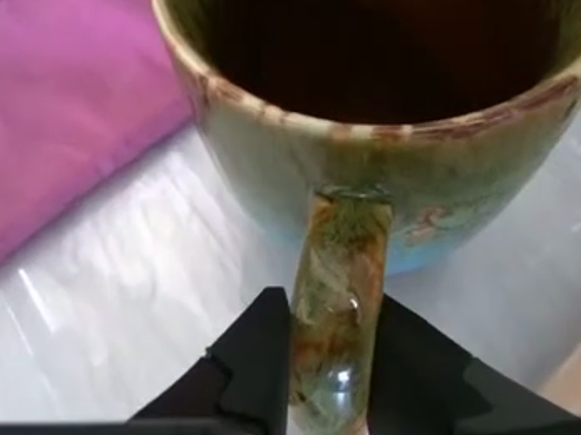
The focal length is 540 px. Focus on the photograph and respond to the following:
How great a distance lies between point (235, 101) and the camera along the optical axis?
0.10 meters

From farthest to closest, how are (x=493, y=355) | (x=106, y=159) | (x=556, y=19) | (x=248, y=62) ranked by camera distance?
(x=106, y=159)
(x=493, y=355)
(x=248, y=62)
(x=556, y=19)

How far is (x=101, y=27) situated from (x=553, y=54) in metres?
0.19

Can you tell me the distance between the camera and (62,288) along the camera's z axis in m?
0.21

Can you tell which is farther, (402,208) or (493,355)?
(493,355)

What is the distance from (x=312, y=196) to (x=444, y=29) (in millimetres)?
88

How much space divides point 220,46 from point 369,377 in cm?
9.7

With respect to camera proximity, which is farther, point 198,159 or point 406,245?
point 198,159

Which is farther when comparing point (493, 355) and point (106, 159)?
point (106, 159)

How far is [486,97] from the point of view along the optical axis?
0.16 m

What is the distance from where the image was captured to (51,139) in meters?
0.23

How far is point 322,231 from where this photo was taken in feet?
0.33

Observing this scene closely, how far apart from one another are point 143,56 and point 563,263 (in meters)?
0.19

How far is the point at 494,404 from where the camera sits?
0.06 metres

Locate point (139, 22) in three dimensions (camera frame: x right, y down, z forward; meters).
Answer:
(-0.069, -0.089, 0.244)

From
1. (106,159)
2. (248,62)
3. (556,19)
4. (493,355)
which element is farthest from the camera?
(106,159)

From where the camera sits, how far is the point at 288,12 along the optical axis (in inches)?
6.35

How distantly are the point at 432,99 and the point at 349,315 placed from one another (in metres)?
0.11

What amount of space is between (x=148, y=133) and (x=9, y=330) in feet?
0.32

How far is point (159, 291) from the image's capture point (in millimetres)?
207

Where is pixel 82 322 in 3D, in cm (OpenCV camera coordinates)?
(-7.9, 4.0, 20.2)

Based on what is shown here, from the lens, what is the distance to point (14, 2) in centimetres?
24.8

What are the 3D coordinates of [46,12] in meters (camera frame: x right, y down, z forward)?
(-0.114, -0.095, 0.246)
